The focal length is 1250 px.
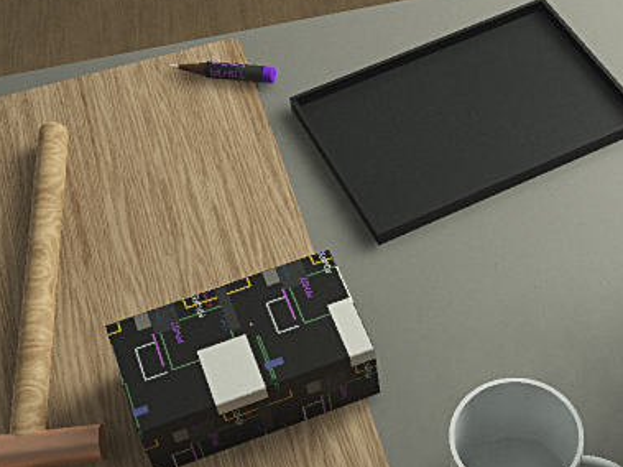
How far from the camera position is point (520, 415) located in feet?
2.783

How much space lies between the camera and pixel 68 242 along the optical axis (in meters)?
1.036

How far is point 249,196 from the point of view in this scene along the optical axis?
1.046 m

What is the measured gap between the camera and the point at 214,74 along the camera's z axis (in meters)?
1.126

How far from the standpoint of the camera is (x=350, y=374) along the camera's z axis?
0.881 meters

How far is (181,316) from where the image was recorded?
0.902 meters

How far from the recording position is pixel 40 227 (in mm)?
1016
